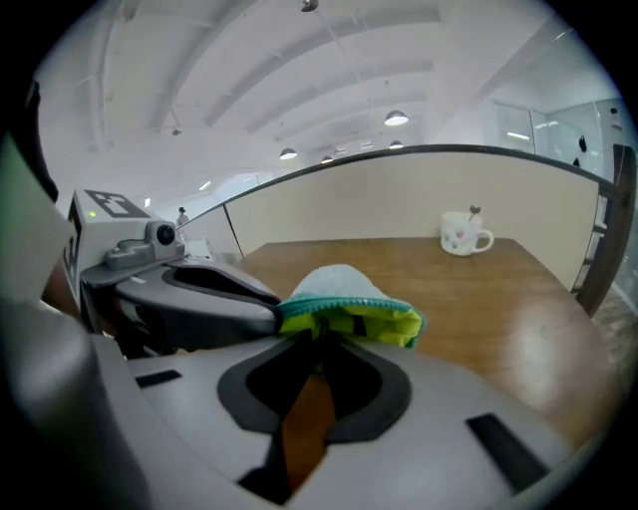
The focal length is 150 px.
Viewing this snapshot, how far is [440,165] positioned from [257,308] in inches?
20.54

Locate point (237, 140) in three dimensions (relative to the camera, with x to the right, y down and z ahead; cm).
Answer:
(-231.3, -320.3, 326.7)

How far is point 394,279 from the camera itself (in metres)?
0.285

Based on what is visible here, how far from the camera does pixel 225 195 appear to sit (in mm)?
4148

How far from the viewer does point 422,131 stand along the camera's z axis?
10.324 ft

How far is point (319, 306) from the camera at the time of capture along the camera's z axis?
9.5cm

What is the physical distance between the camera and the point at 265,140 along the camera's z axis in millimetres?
3788

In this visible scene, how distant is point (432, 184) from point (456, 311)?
1.169 ft

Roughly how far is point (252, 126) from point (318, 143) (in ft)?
7.183

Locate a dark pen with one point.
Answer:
[321,334]

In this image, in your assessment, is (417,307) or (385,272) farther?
(385,272)

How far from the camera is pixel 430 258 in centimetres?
31.5

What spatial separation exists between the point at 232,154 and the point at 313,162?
285.2cm

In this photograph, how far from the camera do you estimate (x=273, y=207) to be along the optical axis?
0.628m

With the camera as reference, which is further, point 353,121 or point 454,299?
point 353,121

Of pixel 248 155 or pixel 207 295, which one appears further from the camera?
pixel 248 155

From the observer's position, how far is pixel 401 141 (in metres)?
3.713

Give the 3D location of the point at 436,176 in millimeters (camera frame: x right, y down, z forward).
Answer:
(327, -224, 335)
